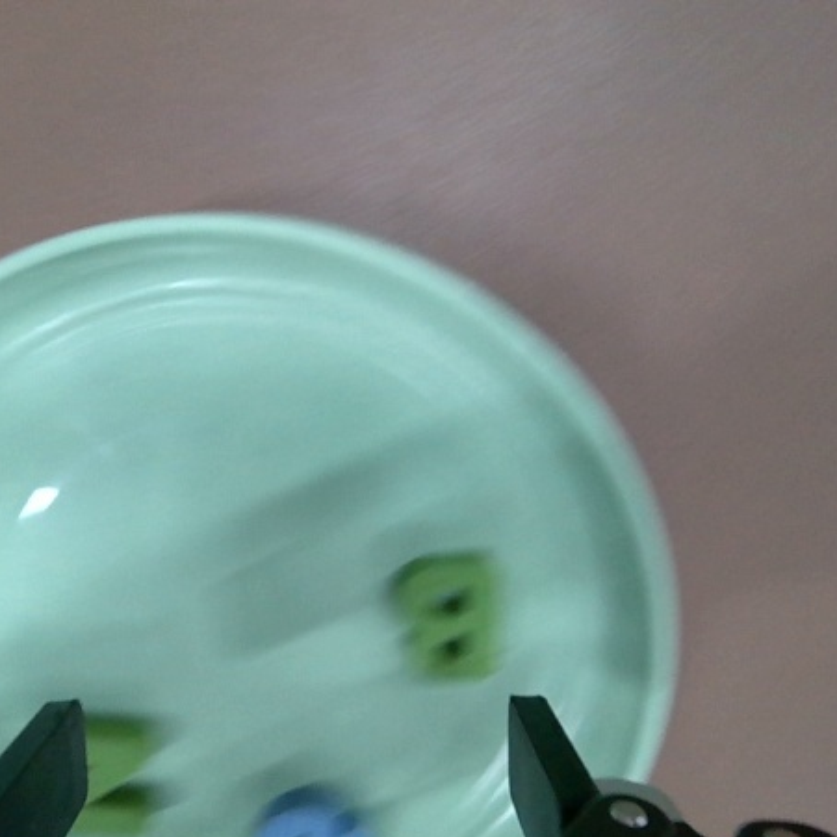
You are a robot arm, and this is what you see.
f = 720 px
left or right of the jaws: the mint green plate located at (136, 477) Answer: From what I can see, left.
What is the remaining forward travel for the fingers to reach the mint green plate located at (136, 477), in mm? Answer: Looks like 13 mm.
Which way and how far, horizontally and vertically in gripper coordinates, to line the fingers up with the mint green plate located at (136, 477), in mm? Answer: Shift 38 mm to the left and 52 mm up.
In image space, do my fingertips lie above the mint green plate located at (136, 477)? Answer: No.
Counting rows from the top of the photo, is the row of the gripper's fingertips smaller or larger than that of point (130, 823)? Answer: The row number is smaller for the gripper's fingertips.
